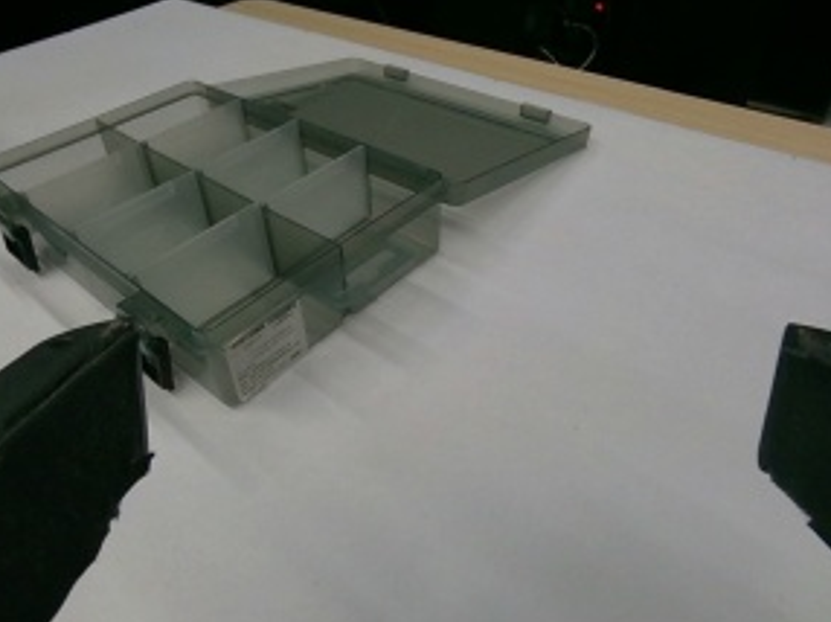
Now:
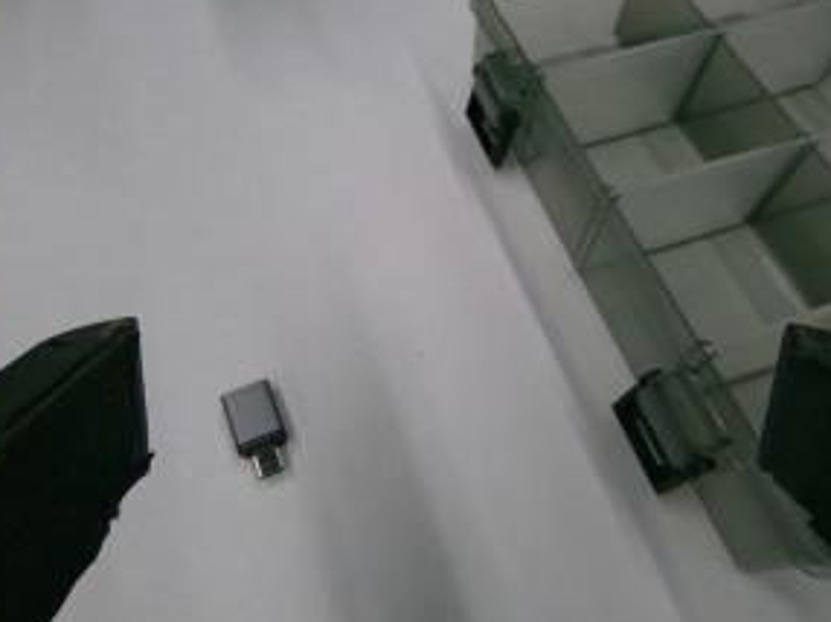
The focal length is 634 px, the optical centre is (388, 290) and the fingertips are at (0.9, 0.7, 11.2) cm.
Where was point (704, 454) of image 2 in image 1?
[159, 349]
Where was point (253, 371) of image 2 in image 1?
out of view
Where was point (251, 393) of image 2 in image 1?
out of view
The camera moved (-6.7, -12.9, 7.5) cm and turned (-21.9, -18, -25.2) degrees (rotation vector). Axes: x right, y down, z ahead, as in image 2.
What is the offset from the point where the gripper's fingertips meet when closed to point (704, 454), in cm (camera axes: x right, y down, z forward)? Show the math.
Match in image 1: (159, 349)
Lens distortion: small
Without the rotation = (159, 349) rotated by (21.9, 18, 25.2) degrees = (407, 49)
Disparity in y = 49 - 454 = -405 px
Pixels from centre = 49 - 290 = -241 px
Depth = (focal length × move down - pixels from centre × move ahead) / disparity = (634 × (-12.9) - (-241) × 7.5) / (-405) = (-8178.6 - (-1807.5)) / (-405) = -6371.1 / (-405) = 15.7 cm
Right of the camera = (x - centre x) × depth / focal length = (704 - 388) × 15.7 / 634 = 7.8 cm
Down from the camera = (y - centre y) × depth / focal length = (454 - 290) × 15.7 / 634 = 4.1 cm
From the fingertips = (right, down, depth) - fingertips = (7.8, 4.1, 15.7) - (0.9, 0.7, 11.2) = (6.9, 3.4, 4.5) cm
Between the fingers? no
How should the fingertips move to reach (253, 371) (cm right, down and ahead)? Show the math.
Match in image 1: out of view, so can't triangulate
Estimated depth ≈ 19.2 cm
Right of the camera = (x - centre x) × depth / focal length = (253 - 388) × 19.2 / 634 = -4.1 cm
Down from the camera = (y - centre y) × depth / focal length = (371 - 290) × 19.2 / 634 = 2.5 cm
From the fingertips = (right, down, depth) - fingertips = (-4.1, 2.5, 19.2) - (0.9, 0.7, 11.2) = (-5.0, 1.8, 8.0) cm
Between the fingers? no
